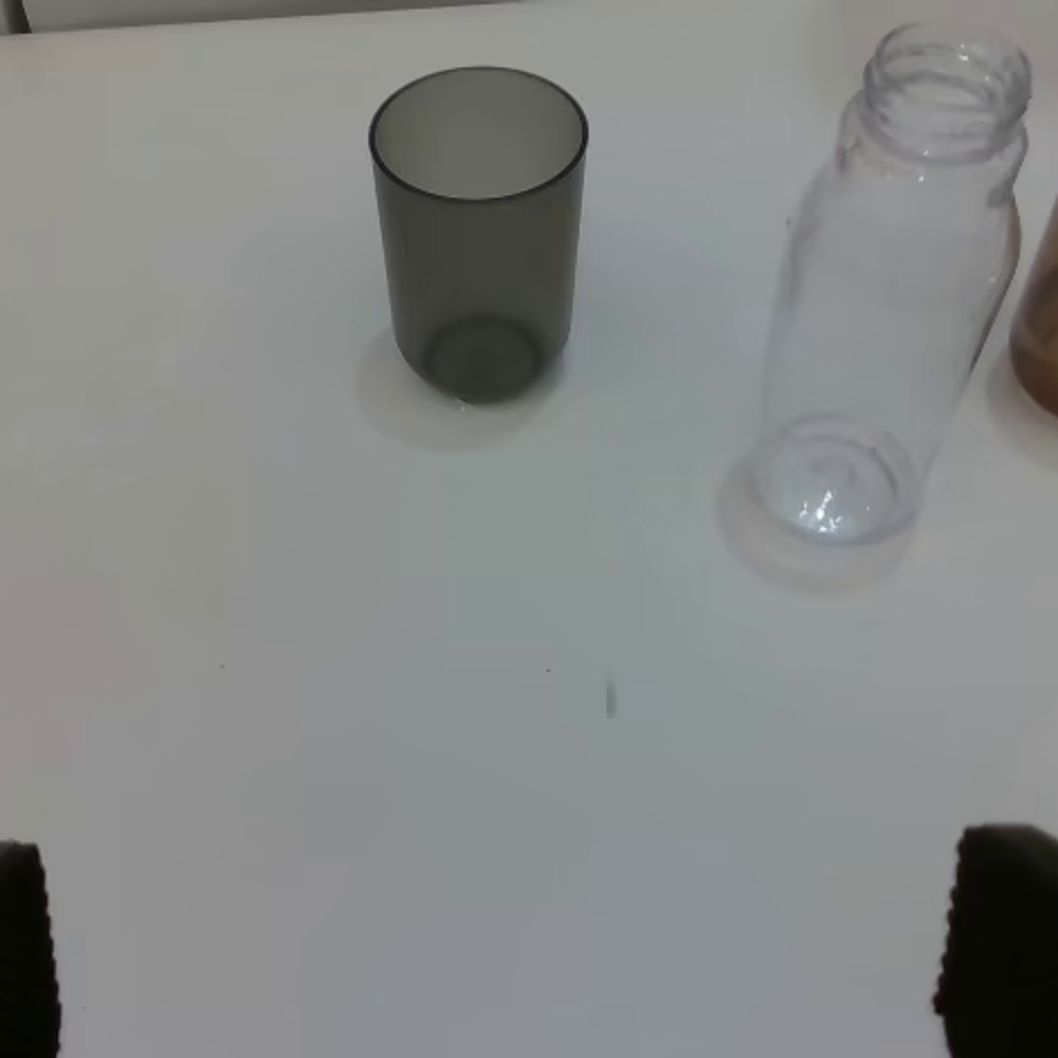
Question: Tell me the actual length of the grey cup at pixel x=479, y=230.
(A) 45.2 cm
(B) 11.0 cm
(C) 22.3 cm
(D) 5.5 cm
Answer: (B)

Question: Can you estimate how wide the grey cup at pixel x=479, y=230 actually is?
(A) 4.3 cm
(B) 6.3 cm
Answer: (B)

Question: Guess how far the grey cup at pixel x=479, y=230 is from the lens.
(A) 14.8 cm
(B) 20.9 cm
(C) 41.6 cm
(D) 29.5 cm
Answer: (C)

